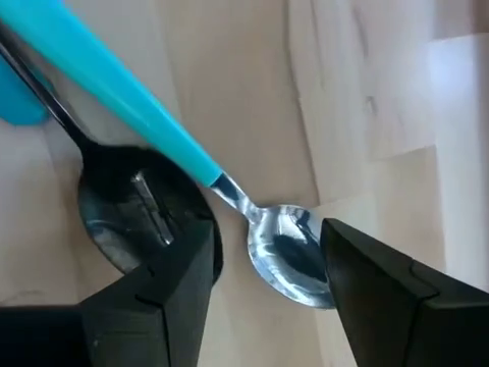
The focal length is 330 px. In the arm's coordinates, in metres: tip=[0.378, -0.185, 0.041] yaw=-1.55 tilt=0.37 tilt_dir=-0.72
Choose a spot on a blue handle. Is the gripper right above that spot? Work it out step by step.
Blue handle: at (39, 19)
Going straight down, the gripper lands at: (241, 213)
Error right in the picture ≈ -0.075 m
Error up in the picture ≈ 0.073 m
Picture right, in the arm's axes = (cos(yaw), sin(yaw)) = (cos(-1.55), sin(-1.55)) = (0.021, -1.000)
Picture up, in the arm's axes = (-sin(yaw), cos(yaw)) = (1.000, 0.021)
Move = error right * picture right + error up * picture up = -0.075 * (0.021, -1.000) + 0.073 * (1.000, 0.021) = (0.071, 0.077) m
Target = tip + move = (0.378, -0.185) + (0.071, 0.077) = (0.449, -0.108) m
Distance to move = sqrt(0.071^2 + 0.077^2) = 0.105 m
Lined up (within 0.02 m)? 0.105 >= 0.02, so no
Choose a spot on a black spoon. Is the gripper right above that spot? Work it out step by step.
Black spoon: at (141, 200)
Going straight down, the gripper lands at: (241, 213)
Error right in the picture ≈ -0.044 m
Error up in the picture ≈ 0.009 m
Picture right, in the arm's axes = (cos(yaw), sin(yaw)) = (cos(-1.55), sin(-1.55)) = (0.021, -1.000)
Picture up, in the arm's axes = (-sin(yaw), cos(yaw)) = (1.000, 0.021)
Move = error right * picture right + error up * picture up = -0.044 * (0.021, -1.000) + 0.009 * (1.000, 0.021) = (0.008, 0.044) m
Target = tip + move = (0.378, -0.185) + (0.008, 0.044) = (0.386, -0.141) m
Distance to move = sqrt(0.008^2 + 0.044^2) = 0.045 m
Lined up (within 0.02 m)? 0.045 >= 0.02, so no
